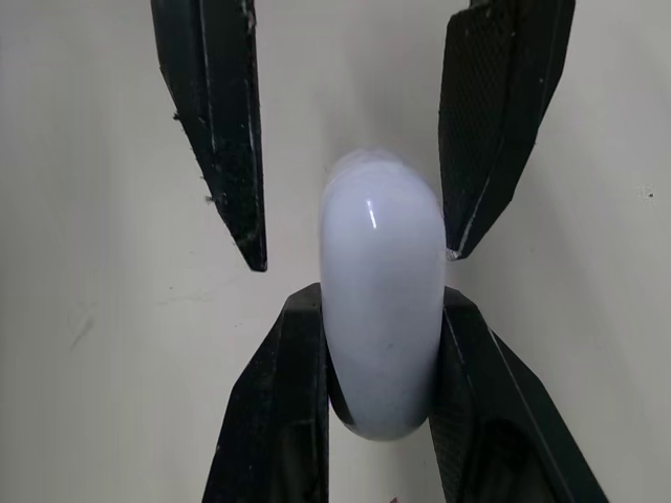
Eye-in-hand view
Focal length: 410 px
What's the camera depth reading for the spot at pixel (x=509, y=168)? Measure in mm.

76

camera to the spot at pixel (x=258, y=155) distance pls
Measure in mm.

70

Depth to the spot at pixel (x=242, y=458), please. Measure in mm.

56

The spot at pixel (x=485, y=22) or the spot at pixel (x=350, y=96): which one is farther away from the camera?

spot at pixel (x=350, y=96)

